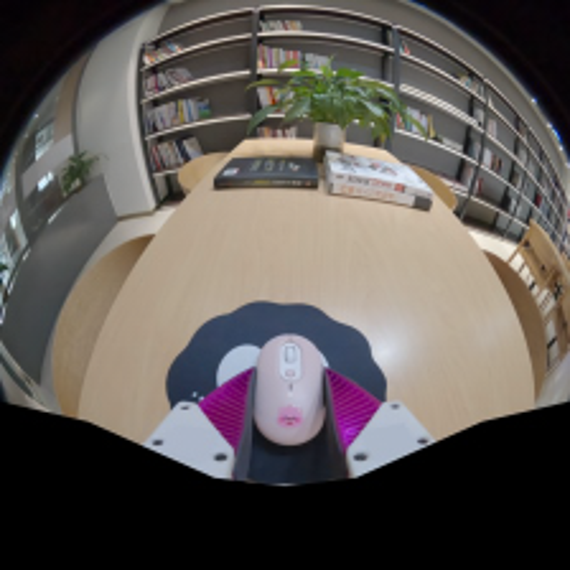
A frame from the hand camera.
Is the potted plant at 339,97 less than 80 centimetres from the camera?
yes
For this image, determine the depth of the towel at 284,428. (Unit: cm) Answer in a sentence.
The camera can't see the towel from here.
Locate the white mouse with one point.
288,388
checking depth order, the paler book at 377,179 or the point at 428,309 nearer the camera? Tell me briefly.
the point at 428,309
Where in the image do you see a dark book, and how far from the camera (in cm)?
265,171, 48.0 centimetres
